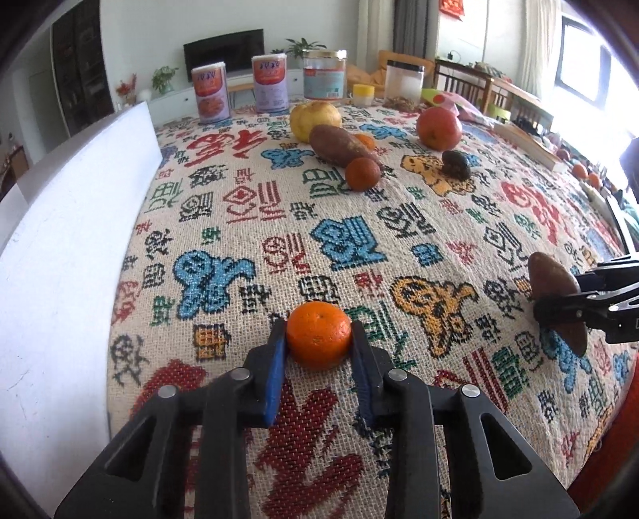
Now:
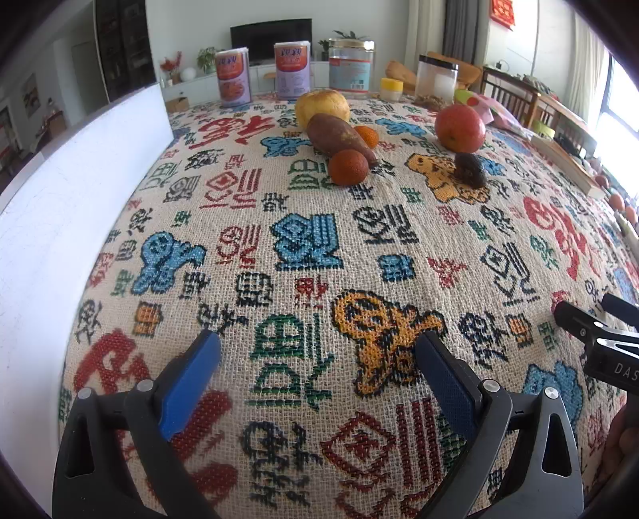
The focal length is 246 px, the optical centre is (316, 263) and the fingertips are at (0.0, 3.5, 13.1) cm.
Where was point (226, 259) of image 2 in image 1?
[279, 268]
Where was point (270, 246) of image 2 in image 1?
[317, 250]
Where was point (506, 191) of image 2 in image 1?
[486, 179]
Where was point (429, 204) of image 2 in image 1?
[432, 199]
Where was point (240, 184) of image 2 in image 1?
[260, 197]
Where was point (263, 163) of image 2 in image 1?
[274, 175]
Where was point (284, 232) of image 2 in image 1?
[325, 237]
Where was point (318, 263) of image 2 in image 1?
[366, 259]
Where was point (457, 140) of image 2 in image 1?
[438, 139]
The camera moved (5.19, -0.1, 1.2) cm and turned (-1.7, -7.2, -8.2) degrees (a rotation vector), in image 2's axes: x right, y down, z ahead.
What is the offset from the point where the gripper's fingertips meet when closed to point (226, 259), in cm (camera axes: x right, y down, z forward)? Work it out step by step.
Same point in image 1: (279, 268)
Lens distortion: small
With the camera's turn undone = (279, 268) rotated by (1.7, 7.2, 8.2) degrees = (310, 258)
Parallax in x = 310 − 226 = 84 px
Pixels from centre = 310 − 316 = -6 px
Depth = (focal length × move right − pixels from centre × move ahead) / parallax = (246 × 5.19 − (-6) × 1.2) / 84 = (1276.74 − (-7.2)) / 84 = 1283.94 / 84 = 15.3 cm
Right of the camera ≈ -5.9 cm
Down from the camera ≈ -0.3 cm
From the fingertips = (right, down, depth) − fingertips = (-5.9, -0.3, 15.3) − (0.0, 3.5, 13.1) = (-5.9, -3.8, 2.2) cm
If I closed now, would that point be between the fingertips? no
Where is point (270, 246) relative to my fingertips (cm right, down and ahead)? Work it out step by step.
Same point in image 1: (317, 250)
Lens distortion: small
With the camera's turn undone = (317, 250) rotated by (1.7, 7.2, 8.2) degrees = (350, 245)
Parallax in x = 350 − 270 = 80 px
Pixels from centre = 350 − 316 = 34 px
Depth = (focal length × move right − pixels from centre × move ahead) / parallax = (246 × 5.19 − 34 × 1.2) / 80 = (1276.74 − 40.8) / 80 = 1235.94 / 80 = 15.4 cm
Right of the camera = (x − centre x) × depth / focal length = (270 − 316) × 15.4 / 246 = -2.9 cm
Down from the camera = (y − centre y) × depth / focal length = (246 − 263) × 15.4 / 246 = -1.1 cm
From the fingertips = (right, down, depth) − fingertips = (-2.9, -1.1, 15.4) − (0.0, 3.5, 13.1) = (-2.9, -4.6, 2.3) cm
If I closed now, would that point be between the fingertips? no
